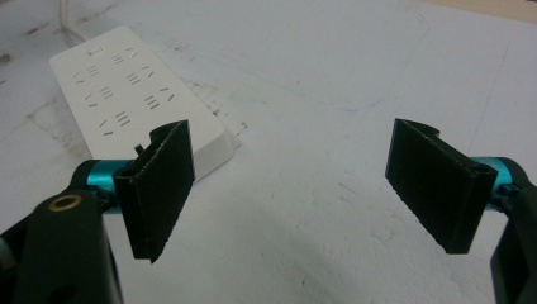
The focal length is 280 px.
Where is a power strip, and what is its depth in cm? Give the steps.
Pixel: (127, 95)
Opposite edges: (92, 153), (175, 75)
Apparent span = √((175 - 92)² + (153 - 75)²) = 114 px
Real span ≈ 9.1 cm
Distance = focal length × real span / apparent span = 280 × 9.1 / 114 = 22.4 cm
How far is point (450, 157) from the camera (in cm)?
7.7
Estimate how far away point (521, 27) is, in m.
0.267
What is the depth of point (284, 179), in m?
0.198
